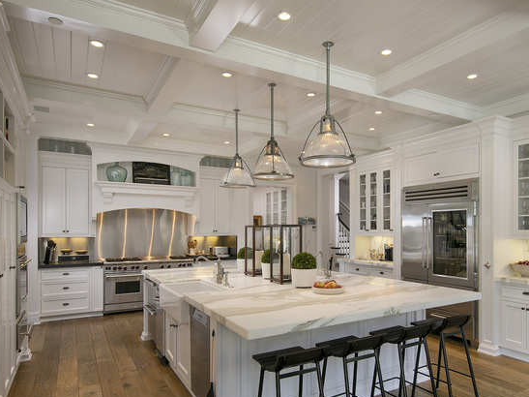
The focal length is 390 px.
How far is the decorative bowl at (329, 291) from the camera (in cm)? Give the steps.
Opposite edges: (312, 290), (344, 290)
Physical size ≈ 24.8 cm
Apparent size = 344 − 312 = 32 px
Distance = focal length × physical size / apparent size = 390 × 24.8 / 32 = 302.2 cm
